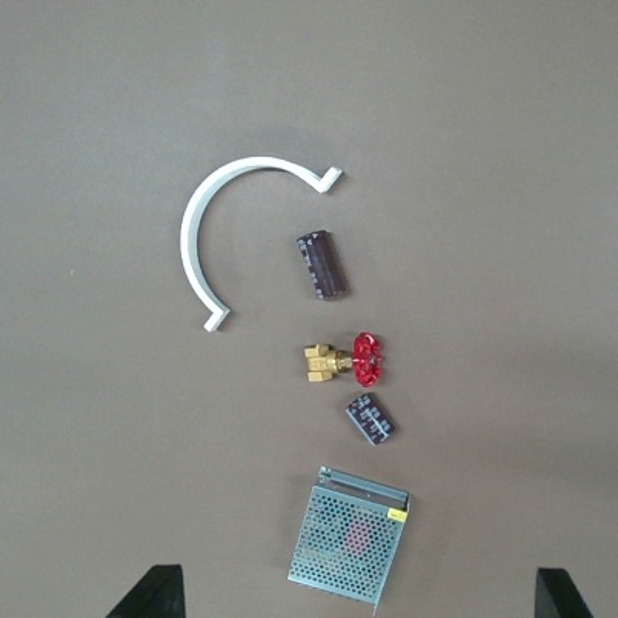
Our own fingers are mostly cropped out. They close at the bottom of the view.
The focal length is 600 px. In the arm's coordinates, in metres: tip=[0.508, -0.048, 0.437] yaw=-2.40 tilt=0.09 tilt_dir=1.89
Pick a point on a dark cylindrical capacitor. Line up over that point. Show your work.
Dark cylindrical capacitor: at (318, 252)
Where the gripper would land: (402, 363)
Gap right in the picture ≈ -0.076 m
Gap up in the picture ≈ 0.111 m
Picture right, in the arm's axes = (cos(yaw), sin(yaw)) = (cos(-2.40), sin(-2.40)) = (-0.737, -0.675)
Picture up, in the arm's axes = (-sin(yaw), cos(yaw)) = (0.675, -0.737)
Move = gap right · picture right + gap up · picture up = -0.076 · (-0.737, -0.675) + 0.111 · (0.675, -0.737) = (0.131, -0.031) m
New position = tip + move = (0.508, -0.048) + (0.131, -0.031) = (0.639, -0.079) m
Length of the move = √(0.131² + (-0.031)²) = 0.135 m
Lined up before the move (within 0.02 m)? 0.135 ≥ 0.02, so no
